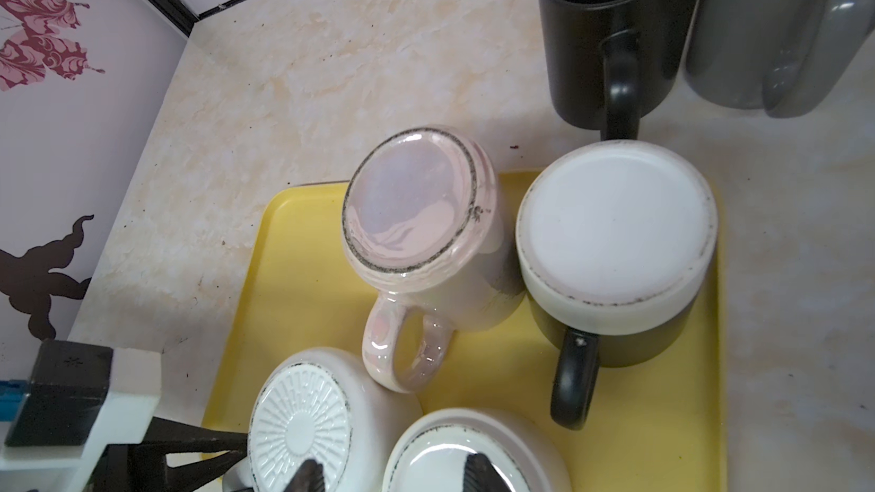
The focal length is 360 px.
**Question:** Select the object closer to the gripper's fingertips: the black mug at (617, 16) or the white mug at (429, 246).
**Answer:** The white mug

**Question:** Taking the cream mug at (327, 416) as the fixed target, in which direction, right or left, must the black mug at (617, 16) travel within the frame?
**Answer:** Left

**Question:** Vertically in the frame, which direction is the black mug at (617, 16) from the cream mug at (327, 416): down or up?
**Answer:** Up

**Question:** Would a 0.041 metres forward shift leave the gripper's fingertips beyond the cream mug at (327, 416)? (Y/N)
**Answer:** N

